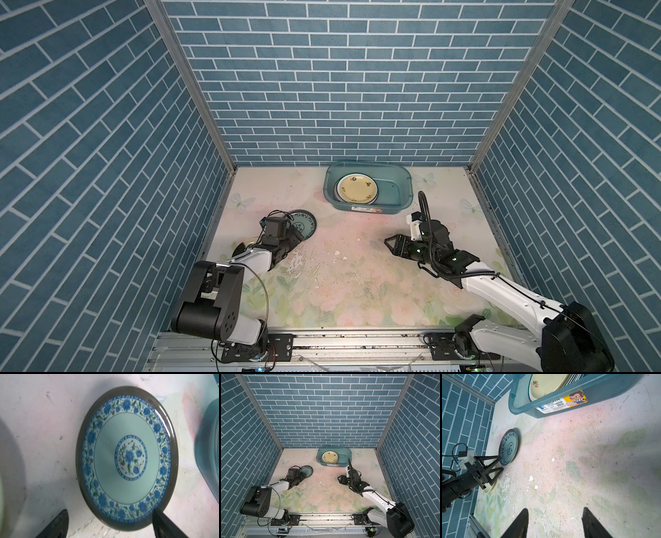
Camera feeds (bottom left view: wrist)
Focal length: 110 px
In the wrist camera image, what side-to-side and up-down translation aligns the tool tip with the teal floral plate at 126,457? Go 1.9 cm to the right and 2.2 cm up.
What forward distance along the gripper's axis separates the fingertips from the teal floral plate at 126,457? 5.1 cm more.
